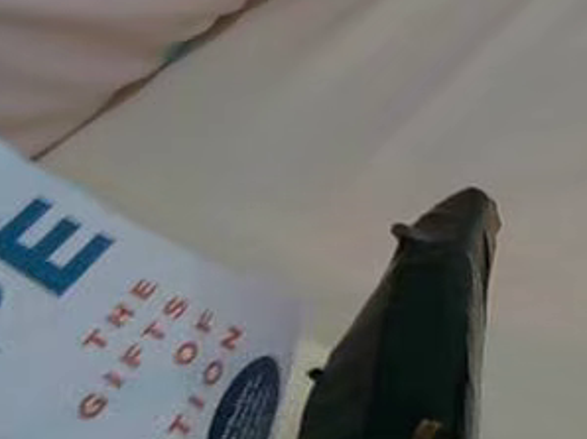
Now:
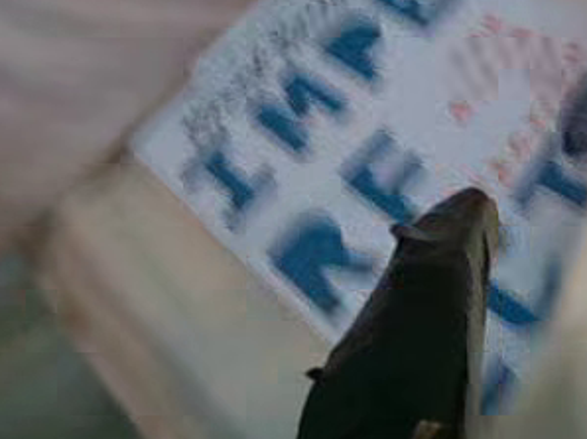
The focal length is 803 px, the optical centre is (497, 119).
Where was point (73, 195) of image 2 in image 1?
out of view
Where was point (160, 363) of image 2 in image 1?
out of view
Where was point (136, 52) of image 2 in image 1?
out of view
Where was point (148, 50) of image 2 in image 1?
out of view
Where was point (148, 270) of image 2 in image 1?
out of view
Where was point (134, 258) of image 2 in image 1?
out of view
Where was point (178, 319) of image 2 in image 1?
out of view
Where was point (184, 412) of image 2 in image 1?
out of view
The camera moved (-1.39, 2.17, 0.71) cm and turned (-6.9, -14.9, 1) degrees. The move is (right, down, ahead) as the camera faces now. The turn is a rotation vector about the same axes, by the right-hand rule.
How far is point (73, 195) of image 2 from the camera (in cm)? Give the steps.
Same point in image 1: out of view, so can't triangulate
Estimated depth: about 31.5 cm
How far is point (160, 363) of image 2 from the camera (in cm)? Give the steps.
Same point in image 1: out of view, so can't triangulate
Estimated depth: about 26.9 cm
